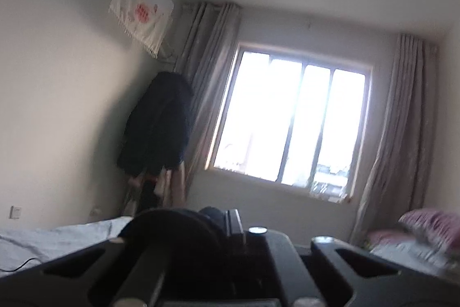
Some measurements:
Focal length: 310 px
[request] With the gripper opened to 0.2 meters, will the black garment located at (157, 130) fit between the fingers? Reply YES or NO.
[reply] NO
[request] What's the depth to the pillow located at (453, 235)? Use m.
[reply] 0.87
